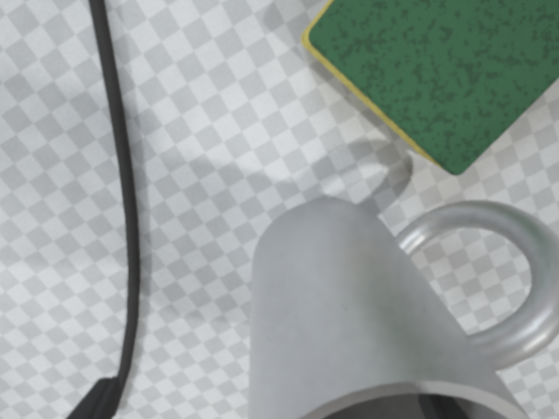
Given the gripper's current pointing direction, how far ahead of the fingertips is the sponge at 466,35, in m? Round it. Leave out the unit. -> 0.06
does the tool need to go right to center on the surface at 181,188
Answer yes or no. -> No.
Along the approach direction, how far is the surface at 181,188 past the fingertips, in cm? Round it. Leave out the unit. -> 9
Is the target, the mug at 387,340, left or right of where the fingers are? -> right
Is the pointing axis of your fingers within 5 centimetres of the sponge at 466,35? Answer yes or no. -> No.
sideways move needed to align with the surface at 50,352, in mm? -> left: 109
